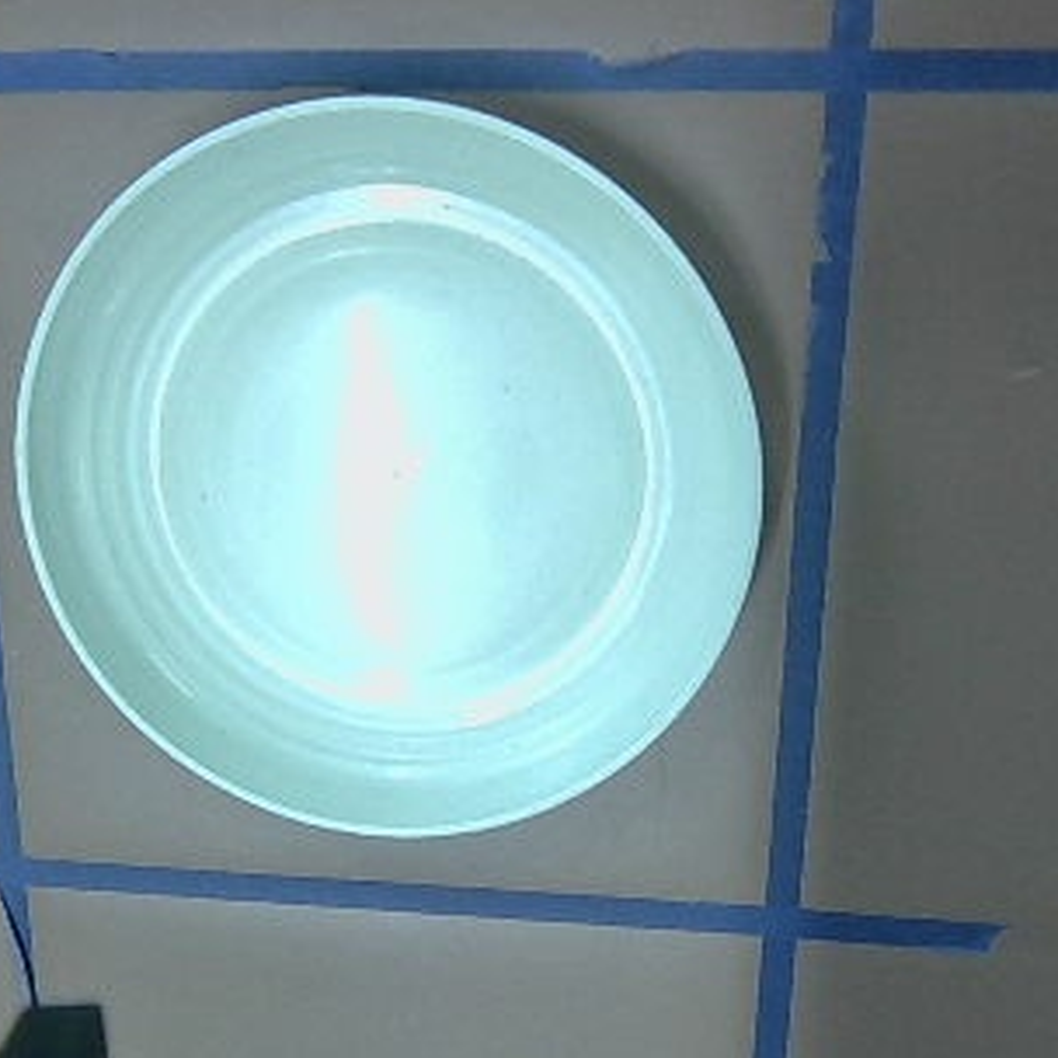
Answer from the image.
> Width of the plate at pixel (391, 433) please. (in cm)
About 19.5 cm across.
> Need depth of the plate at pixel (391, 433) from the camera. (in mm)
Estimated at 436 mm.
